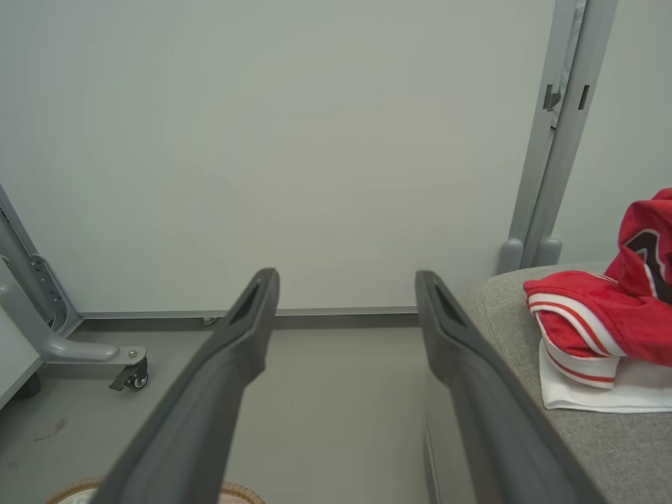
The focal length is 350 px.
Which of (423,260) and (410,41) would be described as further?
(423,260)

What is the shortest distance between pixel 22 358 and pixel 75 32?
59.1 centimetres

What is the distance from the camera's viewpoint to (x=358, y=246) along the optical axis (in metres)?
0.67

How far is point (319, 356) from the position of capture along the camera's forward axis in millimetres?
739

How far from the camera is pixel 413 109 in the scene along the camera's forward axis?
21.46 inches

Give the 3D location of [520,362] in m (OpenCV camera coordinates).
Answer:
(0.156, 0.093, 0.287)

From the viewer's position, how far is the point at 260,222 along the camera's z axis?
65.6 cm

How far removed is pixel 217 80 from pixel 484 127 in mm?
434

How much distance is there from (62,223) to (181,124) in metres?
0.34

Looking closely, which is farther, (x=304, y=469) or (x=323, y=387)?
(x=323, y=387)

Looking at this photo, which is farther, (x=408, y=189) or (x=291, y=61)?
(x=408, y=189)

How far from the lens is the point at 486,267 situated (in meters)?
0.68

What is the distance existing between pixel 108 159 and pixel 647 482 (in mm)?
778

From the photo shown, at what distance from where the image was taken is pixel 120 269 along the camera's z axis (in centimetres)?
72.4

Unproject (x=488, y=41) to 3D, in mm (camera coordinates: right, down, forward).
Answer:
(224, -309, 494)

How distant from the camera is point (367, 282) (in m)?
0.72

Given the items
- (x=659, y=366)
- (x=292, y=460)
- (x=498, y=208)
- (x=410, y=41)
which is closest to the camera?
(x=659, y=366)

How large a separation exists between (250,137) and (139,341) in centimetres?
57.9

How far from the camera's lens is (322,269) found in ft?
2.31

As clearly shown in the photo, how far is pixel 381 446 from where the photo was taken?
0.57m

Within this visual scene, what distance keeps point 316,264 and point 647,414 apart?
54.7cm

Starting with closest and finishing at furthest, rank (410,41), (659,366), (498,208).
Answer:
1. (659,366)
2. (410,41)
3. (498,208)

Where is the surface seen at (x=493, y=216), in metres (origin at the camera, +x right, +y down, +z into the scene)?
(0.292, -0.065, 0.631)
